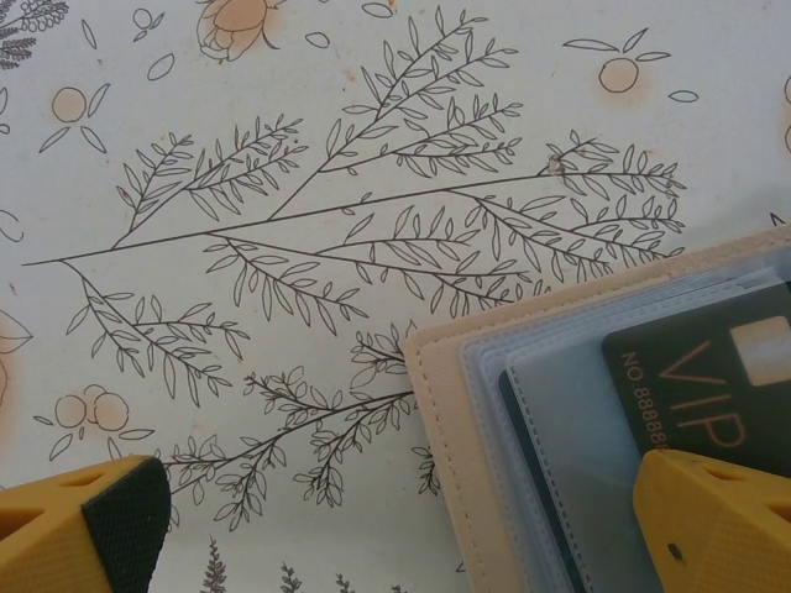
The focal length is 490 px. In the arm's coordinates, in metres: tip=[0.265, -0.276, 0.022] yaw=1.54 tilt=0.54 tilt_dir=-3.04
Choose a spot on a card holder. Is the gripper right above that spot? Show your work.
Card holder: at (435, 420)
Spot straight below the gripper: (405, 459)
Error right in the image ≈ 0.007 m
Error up in the image ≈ 0.008 m
Image right, in the arm's axes = (cos(yaw), sin(yaw)) = (cos(1.54), sin(1.54)) = (0.031, 1.000)
Image up, in the arm's axes = (-sin(yaw), cos(yaw)) = (-1.000, 0.031)
Move = error right · image right + error up · image up = 0.007 · (0.031, 1.000) + 0.008 · (-1.000, 0.031) = (-0.008, 0.007) m
Goal = tip + move = (0.265, -0.276) + (-0.008, 0.007) = (0.257, -0.269) m
Length of the move = √((-0.008)² + 0.007²) = 0.011 m
Lined up (within 0.02 m)? 0.011 < 0.02, so yes
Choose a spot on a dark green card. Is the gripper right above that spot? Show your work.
Dark green card: at (705, 371)
Spot straight below the gripper: (405, 459)
Error right in the image ≈ 0.061 m
Error up in the image ≈ 0.019 m
Image right, in the arm's axes = (cos(yaw), sin(yaw)) = (cos(1.54), sin(1.54)) = (0.031, 1.000)
Image up, in the arm's axes = (-sin(yaw), cos(yaw)) = (-1.000, 0.031)
Move = error right · image right + error up · image up = 0.061 · (0.031, 1.000) + 0.019 · (-1.000, 0.031) = (-0.017, 0.062) m
Goal = tip + move = (0.265, -0.276) + (-0.017, 0.062) = (0.248, -0.214) m
Length of the move = √((-0.017)² + 0.062²) = 0.064 m
Lined up (within 0.02 m)? 0.064 ≥ 0.02, so no
